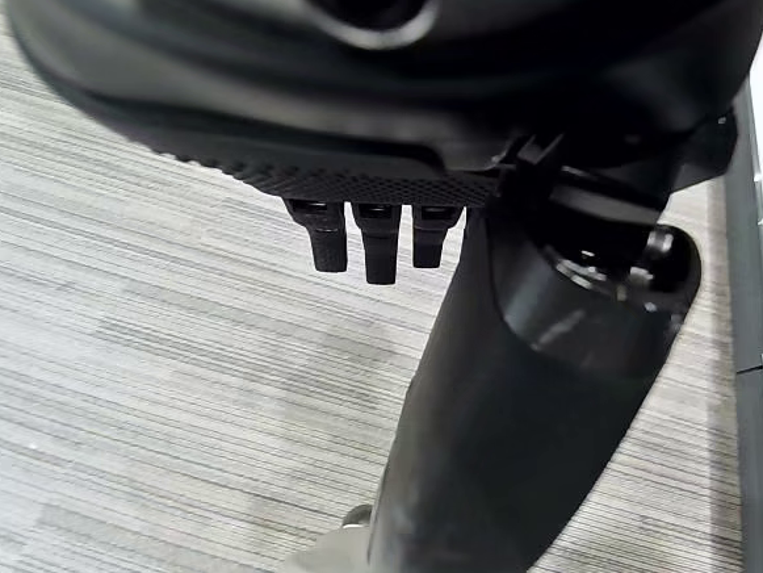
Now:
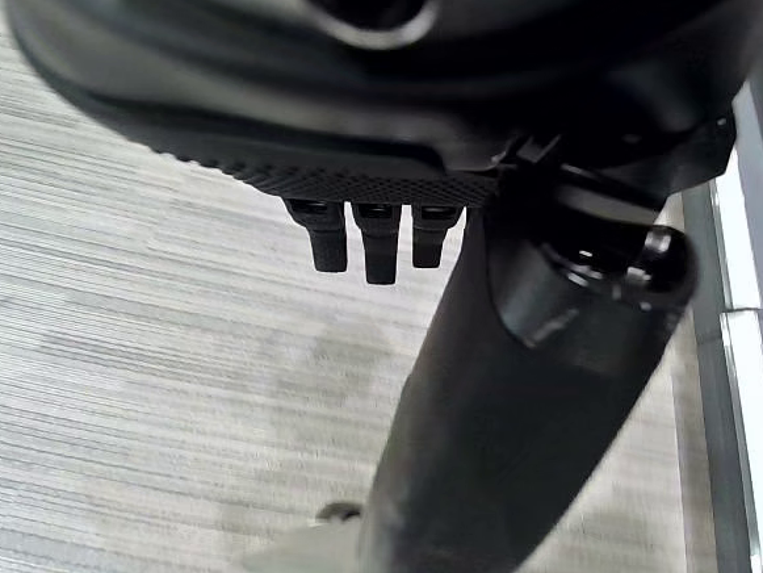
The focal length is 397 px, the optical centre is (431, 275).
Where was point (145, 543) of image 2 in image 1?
[181, 529]
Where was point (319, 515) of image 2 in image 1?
[349, 517]
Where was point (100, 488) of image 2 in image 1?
[142, 471]
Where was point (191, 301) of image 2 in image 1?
[237, 298]
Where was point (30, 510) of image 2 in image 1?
[75, 489]
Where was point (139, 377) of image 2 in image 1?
[186, 368]
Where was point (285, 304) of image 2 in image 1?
[325, 306]
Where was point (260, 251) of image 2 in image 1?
[305, 254]
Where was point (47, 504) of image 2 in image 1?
[92, 484]
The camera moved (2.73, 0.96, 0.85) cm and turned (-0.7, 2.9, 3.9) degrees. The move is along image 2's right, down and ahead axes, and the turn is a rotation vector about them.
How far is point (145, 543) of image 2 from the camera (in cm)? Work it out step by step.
In image 1: (181, 529)
Lens distortion: small
Without the rotation = (181, 529) rotated by (0.7, -2.9, -3.9) degrees = (173, 548)
Shift in x = 173 - 145 = 28 px
Pixels from centre = 173 - 431 = -258 px
Depth = (focal length × move right - pixels from centre × move ahead) / shift = (397 × 2.73 - (-258) × 0.85) / 28 = (1083.81 - (-219.3)) / 28 = 1303.11 / 28 = 46.5 cm
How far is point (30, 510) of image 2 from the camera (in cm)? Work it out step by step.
In image 1: (75, 489)
Lens distortion: too large to triangulate
Depth by eye ≈ 44.7 cm
